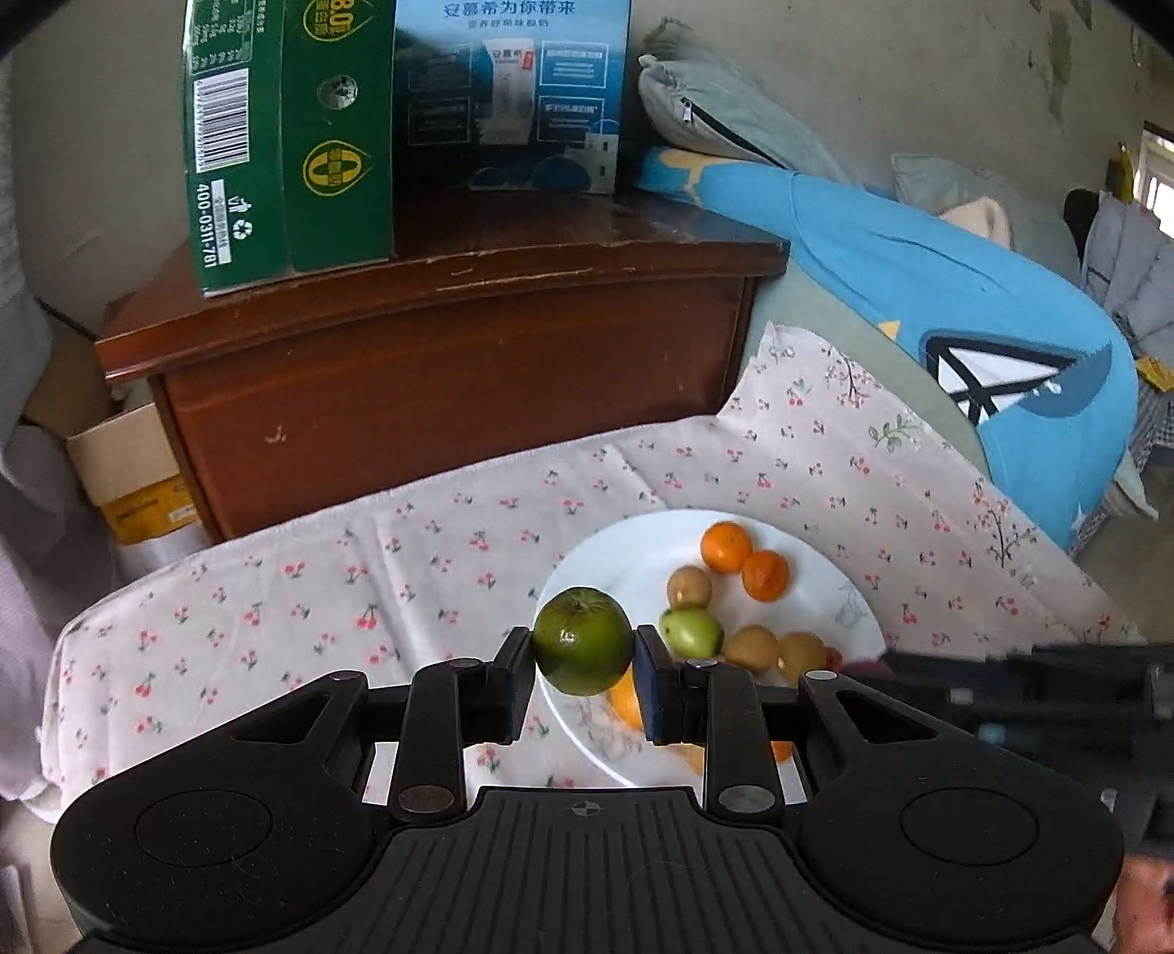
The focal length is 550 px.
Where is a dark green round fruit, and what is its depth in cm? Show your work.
Location: (582, 641)
Endpoints: (559, 594), (607, 690)
Apparent size = sqrt((607 - 559)^2 + (690 - 594)^2) = 107 px
Actual size: about 2.9 cm
Depth = focal length * actual size / apparent size = 550 * 2.9 / 107 = 14.9 cm
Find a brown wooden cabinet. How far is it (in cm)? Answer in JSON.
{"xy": [456, 353], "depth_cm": 33.7}
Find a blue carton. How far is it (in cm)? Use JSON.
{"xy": [514, 89], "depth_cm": 41.9}
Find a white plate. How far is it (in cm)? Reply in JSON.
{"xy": [624, 551], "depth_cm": 34.2}
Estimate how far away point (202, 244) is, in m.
0.21
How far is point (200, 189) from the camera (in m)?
0.19
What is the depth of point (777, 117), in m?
0.42
